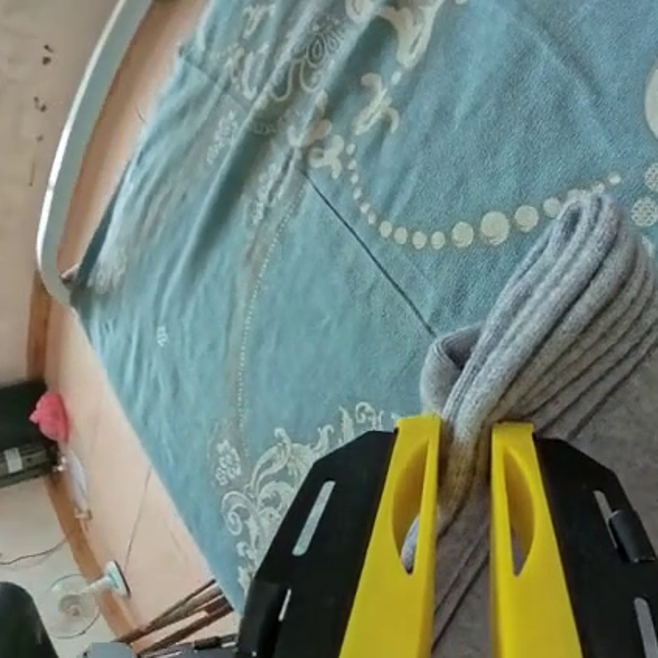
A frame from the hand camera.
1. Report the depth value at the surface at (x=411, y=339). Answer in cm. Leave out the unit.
29.9
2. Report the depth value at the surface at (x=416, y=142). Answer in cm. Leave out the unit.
29.4
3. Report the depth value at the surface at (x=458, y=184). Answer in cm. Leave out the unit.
27.3
